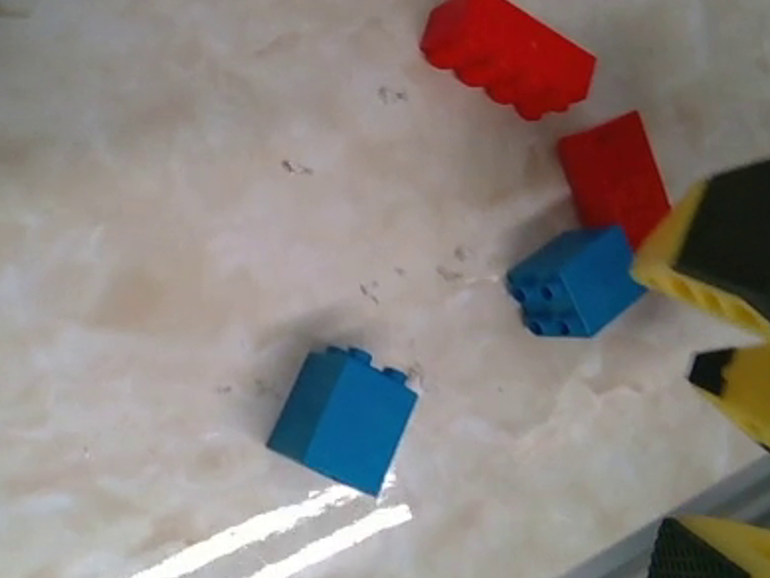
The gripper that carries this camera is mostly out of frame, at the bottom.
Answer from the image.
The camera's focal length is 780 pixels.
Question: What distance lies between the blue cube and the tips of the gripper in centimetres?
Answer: 16.6 centimeters

